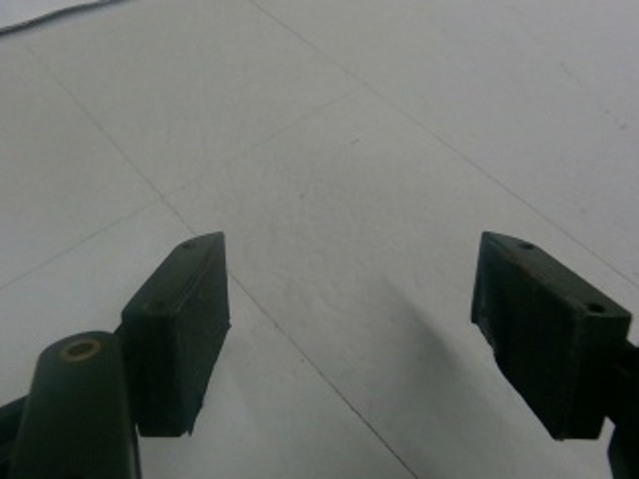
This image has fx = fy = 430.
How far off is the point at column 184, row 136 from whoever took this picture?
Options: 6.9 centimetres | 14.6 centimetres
14.6 centimetres
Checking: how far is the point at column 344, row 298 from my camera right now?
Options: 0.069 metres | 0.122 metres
0.122 metres
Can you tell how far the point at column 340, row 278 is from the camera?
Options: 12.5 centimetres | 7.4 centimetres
12.5 centimetres
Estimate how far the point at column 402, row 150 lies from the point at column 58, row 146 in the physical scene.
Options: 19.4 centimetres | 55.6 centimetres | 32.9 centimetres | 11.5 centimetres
11.5 centimetres
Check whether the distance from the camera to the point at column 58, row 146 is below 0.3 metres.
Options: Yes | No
Yes
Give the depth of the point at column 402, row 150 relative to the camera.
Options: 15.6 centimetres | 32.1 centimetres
15.6 centimetres
